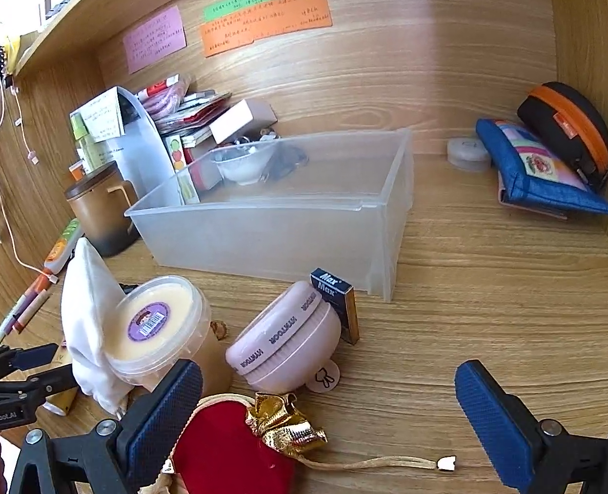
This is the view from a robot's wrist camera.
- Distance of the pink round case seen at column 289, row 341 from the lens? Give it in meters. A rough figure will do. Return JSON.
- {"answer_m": 0.13}
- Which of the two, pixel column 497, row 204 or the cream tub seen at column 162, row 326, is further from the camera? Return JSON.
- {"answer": "pixel column 497, row 204"}
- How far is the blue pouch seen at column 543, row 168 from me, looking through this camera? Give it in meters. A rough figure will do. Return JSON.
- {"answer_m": 0.21}
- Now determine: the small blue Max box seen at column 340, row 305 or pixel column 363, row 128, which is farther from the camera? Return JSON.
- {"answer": "pixel column 363, row 128"}
